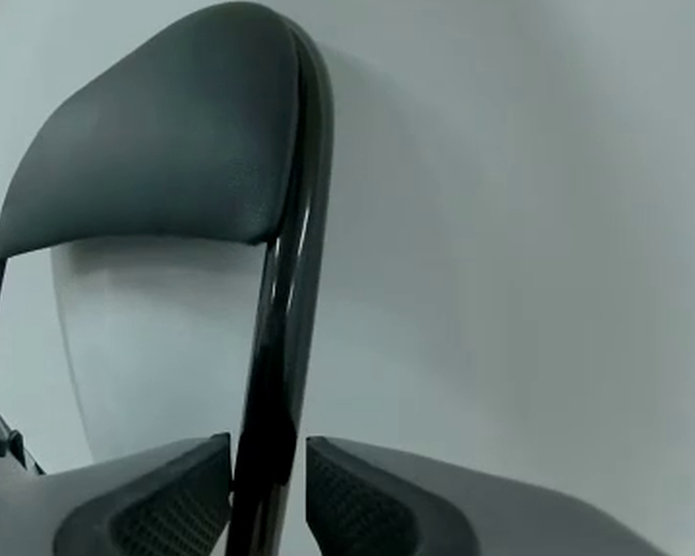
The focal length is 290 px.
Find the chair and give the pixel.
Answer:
[161, 150]

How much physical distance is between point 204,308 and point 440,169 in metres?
0.259

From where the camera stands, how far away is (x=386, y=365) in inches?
9.72

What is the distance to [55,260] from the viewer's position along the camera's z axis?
0.969ft

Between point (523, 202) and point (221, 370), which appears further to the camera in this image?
point (221, 370)

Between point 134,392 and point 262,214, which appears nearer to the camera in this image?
point 262,214

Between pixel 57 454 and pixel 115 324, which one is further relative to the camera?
pixel 57 454

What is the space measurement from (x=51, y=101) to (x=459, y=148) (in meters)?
0.567

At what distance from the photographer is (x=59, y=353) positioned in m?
0.321

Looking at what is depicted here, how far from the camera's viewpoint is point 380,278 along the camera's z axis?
9.37 inches

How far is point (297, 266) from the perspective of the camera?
0.369 ft

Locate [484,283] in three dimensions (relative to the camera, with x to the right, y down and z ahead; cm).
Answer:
(10.9, 0.4, 23.3)

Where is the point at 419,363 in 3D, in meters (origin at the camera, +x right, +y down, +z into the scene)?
(0.061, 0.069, 0.243)

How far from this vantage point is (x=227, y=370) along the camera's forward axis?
11.50 inches

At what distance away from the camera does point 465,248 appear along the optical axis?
0.754 feet

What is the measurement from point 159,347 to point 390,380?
0.266 m

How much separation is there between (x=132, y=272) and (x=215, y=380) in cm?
16.8

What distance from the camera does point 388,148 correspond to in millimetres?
221
